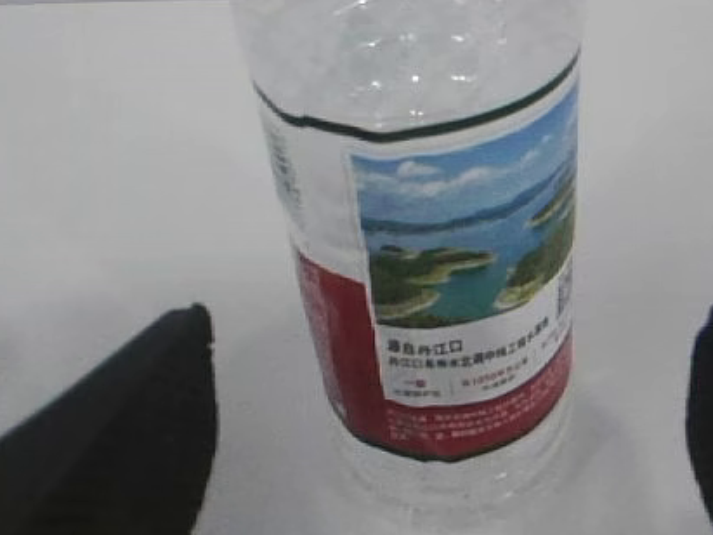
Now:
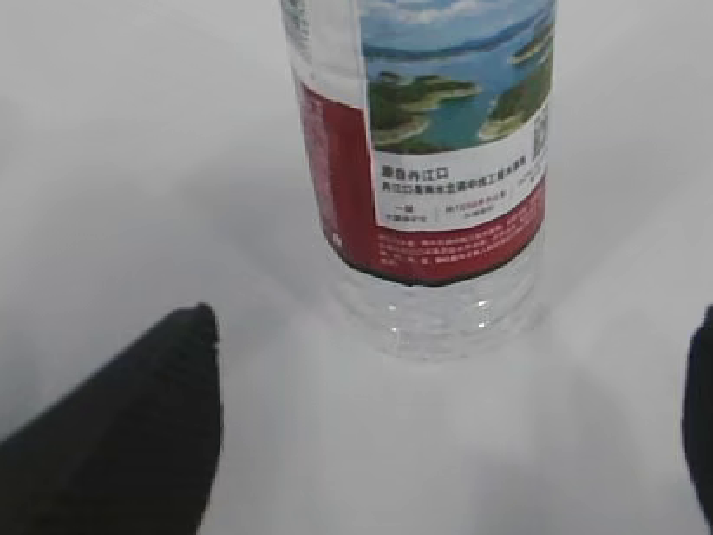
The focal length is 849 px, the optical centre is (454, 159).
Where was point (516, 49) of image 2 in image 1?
[534, 212]
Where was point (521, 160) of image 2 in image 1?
[543, 322]
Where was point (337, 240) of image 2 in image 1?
[342, 411]
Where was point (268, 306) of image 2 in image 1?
[270, 467]
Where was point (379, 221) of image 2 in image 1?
[386, 395]
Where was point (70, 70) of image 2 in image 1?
[67, 190]
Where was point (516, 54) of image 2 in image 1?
[534, 217]
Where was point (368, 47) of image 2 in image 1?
[368, 221]
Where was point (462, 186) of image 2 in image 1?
[478, 358]
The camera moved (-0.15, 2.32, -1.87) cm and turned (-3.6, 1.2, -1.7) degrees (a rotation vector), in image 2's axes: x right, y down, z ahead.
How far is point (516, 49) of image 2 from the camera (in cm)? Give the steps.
In image 1: (534, 212)
Lens distortion: small
With the camera's turn undone = (534, 212) rotated by (3.6, -1.2, 1.7) degrees = (515, 161)
Parallax in y = 161 - 49 = 112 px
Pixels from centre = 161 - 159 = 2 px
Depth = (focal length × move down - pixels from centre × move ahead) / parallax = (849 × 2.32 - 2 × (-1.87)) / 112 = (1969.68 - (-3.74)) / 112 = 1973.42 / 112 = 17.6 cm
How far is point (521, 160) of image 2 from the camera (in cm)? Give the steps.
In image 1: (543, 322)
Lens distortion: small
With the camera's turn undone = (543, 322) rotated by (3.6, -1.2, 1.7) degrees = (520, 269)
Parallax in y = 269 - 160 = 109 px
Pixels from centre = 269 - 159 = 110 px
Depth = (focal length × move down - pixels from centre × move ahead) / parallax = (849 × 2.32 - 110 × (-1.87)) / 109 = (1969.68 - (-205.7)) / 109 = 2175.38 / 109 = 20.0 cm
